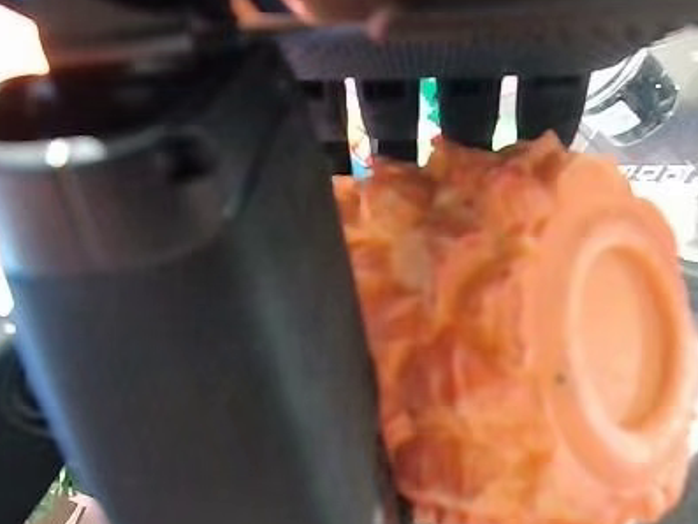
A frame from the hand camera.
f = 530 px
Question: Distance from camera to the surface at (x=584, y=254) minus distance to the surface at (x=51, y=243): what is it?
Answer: Roughly 3 centimetres

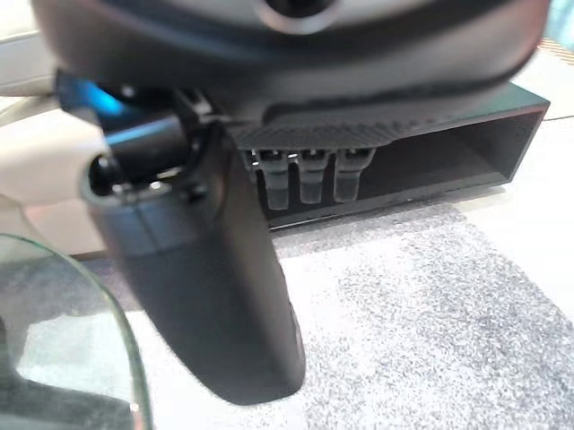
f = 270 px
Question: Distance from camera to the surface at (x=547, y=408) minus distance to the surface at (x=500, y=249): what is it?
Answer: Roughly -18 centimetres

